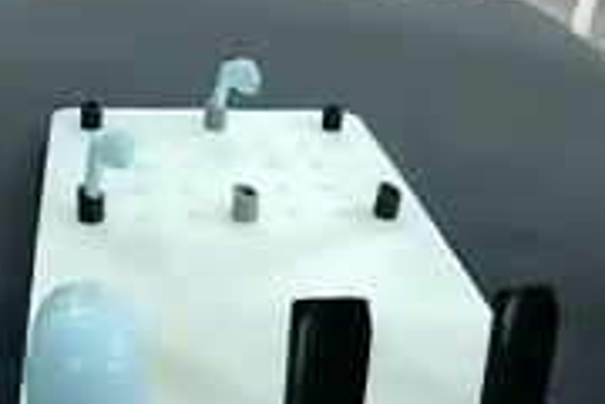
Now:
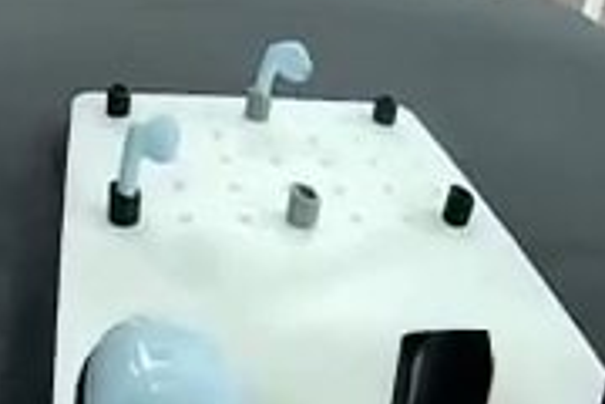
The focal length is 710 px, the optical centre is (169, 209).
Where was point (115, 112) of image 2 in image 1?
[88, 126]
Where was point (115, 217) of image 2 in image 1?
[84, 216]
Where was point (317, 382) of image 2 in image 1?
[243, 347]
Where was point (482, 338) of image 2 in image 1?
[362, 305]
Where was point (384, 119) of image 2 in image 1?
[331, 125]
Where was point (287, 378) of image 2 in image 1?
[218, 345]
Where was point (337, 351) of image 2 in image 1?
[264, 323]
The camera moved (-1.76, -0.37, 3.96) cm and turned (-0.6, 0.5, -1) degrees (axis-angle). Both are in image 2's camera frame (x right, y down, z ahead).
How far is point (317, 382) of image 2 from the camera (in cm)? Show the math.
Same point in image 1: (243, 347)
Lens distortion: too large to triangulate
Depth ≈ 17.5 cm
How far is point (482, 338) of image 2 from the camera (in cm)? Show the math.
Same point in image 1: (362, 305)
Lens distortion: too large to triangulate
Depth ≈ 13.3 cm
